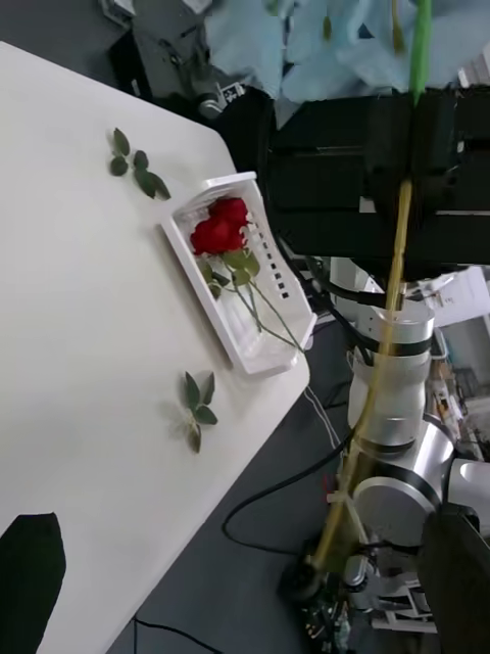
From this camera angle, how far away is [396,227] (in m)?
0.157

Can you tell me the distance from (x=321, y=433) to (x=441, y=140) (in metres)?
3.218

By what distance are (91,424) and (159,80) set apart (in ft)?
6.976

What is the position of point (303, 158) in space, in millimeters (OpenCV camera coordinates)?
(27, -74, 175)

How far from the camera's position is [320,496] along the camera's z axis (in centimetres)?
284.3

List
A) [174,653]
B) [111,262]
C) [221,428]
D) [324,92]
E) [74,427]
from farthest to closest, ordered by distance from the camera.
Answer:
[174,653]
[221,428]
[111,262]
[74,427]
[324,92]

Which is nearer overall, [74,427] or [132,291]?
[74,427]

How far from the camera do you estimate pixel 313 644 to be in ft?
7.237

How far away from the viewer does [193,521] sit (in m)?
0.578

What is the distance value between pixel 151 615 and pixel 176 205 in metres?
1.508

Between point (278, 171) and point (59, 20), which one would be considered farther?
point (59, 20)

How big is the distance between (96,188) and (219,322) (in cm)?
29.9

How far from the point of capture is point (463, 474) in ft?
1.232

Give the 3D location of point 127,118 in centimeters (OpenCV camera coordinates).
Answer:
(-21.2, -38.3, 72.7)

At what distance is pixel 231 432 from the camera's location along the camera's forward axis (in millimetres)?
726

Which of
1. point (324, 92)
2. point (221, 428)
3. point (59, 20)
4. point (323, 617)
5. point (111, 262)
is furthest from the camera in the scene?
point (323, 617)

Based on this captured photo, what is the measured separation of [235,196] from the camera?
0.870m

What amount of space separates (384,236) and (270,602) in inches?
94.51

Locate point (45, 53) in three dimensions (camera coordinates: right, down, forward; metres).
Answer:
(-0.829, -1.150, 1.662)

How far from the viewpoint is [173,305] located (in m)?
0.686

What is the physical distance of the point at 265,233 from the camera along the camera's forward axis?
90.1 cm

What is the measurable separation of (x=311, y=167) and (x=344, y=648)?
276.7cm
